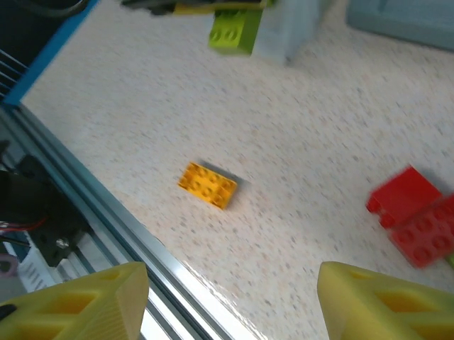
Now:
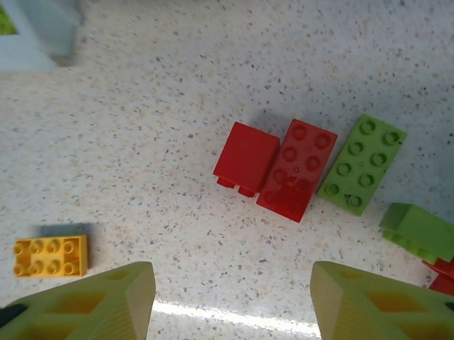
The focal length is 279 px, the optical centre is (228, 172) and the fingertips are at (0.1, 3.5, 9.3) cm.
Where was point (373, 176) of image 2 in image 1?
out of view
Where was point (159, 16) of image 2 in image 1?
[377, 60]
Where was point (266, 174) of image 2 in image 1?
[412, 217]
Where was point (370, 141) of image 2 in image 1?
out of view
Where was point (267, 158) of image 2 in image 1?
[422, 204]
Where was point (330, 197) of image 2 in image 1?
out of view
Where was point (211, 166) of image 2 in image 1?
[360, 188]
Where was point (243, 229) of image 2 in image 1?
[361, 248]
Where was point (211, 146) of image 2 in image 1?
[368, 173]
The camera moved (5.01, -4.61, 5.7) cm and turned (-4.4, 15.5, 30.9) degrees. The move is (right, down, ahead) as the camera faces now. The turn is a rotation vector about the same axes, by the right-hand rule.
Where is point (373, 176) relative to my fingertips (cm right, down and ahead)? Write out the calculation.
Same point in image 1: out of view, so can't triangulate
Depth ~ 17.8 cm
Right of the camera ~ 9.4 cm
Down from the camera ~ 0.3 cm
From the fingertips = (right, down, depth) - fingertips = (9.4, 0.3, 17.8) - (0.1, 3.5, 9.3) = (9.3, -3.2, 8.5) cm
Between the fingers? no
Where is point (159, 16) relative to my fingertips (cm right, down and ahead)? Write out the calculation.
Same point in image 1: (377, 60)
Lens distortion: small
Corrected for the turn = (377, 60) rotated by (4.4, -15.5, -30.9) degrees = (219, 4)
Disparity in x = 219 - 159 = 60 px
Pixels from centre = 219 - 228 = -9 px
Depth = (focal length * move right - pixels from centre * move ahead) / disparity = (279 * 5.01 - (-9) * 5.7) / 60 = (1397.79 - (-51.3)) / 60 = 1449.09 / 60 = 24.2 cm
Right of the camera ~ -6.0 cm
Down from the camera ~ -13.8 cm
From the fingertips = (right, down, depth) - fingertips = (-6.0, -13.8, 24.2) - (0.1, 3.5, 9.3) = (-6.1, -17.3, 14.9) cm
Between the fingers? no
